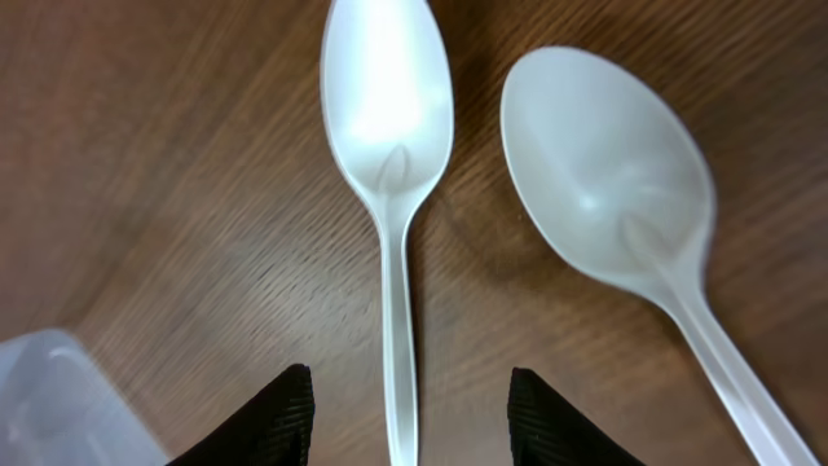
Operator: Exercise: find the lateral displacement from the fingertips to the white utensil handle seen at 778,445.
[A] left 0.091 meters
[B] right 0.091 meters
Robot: B
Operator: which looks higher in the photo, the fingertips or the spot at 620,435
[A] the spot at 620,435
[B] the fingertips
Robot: B
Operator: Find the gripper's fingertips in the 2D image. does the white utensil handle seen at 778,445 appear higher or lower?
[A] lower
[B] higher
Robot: A
